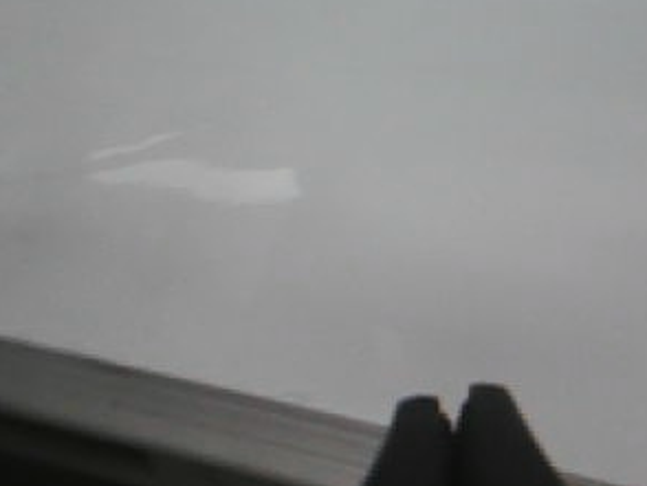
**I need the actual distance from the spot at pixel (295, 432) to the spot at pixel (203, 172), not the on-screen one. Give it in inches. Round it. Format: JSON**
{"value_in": 3}

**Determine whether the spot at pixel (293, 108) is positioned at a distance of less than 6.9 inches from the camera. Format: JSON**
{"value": false}

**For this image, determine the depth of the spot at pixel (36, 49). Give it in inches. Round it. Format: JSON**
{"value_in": 12}

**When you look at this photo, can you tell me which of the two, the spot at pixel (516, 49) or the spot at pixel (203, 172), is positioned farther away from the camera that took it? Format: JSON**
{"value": "spot at pixel (203, 172)"}

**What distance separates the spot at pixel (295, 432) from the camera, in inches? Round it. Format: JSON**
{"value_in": 11}

